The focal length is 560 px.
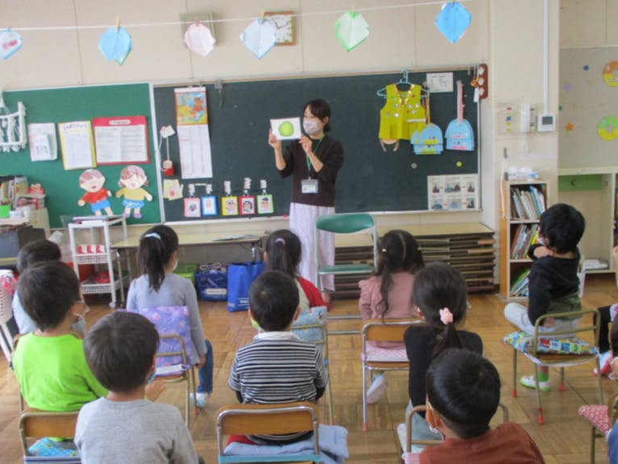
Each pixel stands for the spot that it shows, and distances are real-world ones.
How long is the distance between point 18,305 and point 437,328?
193 centimetres

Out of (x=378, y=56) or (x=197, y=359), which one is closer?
(x=197, y=359)

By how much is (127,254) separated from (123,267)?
0.22 meters

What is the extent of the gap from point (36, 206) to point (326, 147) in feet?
9.18

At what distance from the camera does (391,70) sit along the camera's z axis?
4.89 meters

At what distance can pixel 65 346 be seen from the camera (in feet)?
5.84

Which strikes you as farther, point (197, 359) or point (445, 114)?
point (445, 114)

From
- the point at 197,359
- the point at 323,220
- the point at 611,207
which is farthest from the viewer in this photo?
the point at 611,207

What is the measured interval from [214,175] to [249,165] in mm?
335

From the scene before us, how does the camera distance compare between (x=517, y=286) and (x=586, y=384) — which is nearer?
(x=586, y=384)

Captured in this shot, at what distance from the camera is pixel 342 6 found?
192 inches

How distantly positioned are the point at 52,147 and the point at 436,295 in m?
4.32

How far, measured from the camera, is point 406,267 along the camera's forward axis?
2652 millimetres

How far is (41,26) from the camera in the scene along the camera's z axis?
4.99 m

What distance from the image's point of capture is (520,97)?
14.8ft

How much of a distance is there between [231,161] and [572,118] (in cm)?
307

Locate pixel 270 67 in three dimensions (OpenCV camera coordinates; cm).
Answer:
(-35, -148, 498)

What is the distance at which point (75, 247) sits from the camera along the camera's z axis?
15.8ft

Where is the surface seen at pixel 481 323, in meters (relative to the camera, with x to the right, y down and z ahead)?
(1.26, 0.67, 4.03)

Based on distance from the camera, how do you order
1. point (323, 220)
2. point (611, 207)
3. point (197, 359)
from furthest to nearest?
point (611, 207) > point (323, 220) > point (197, 359)

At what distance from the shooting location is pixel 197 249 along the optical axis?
5.28 meters

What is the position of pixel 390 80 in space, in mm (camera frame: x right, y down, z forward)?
(719, -1337, 4902)

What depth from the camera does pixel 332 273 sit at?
378cm
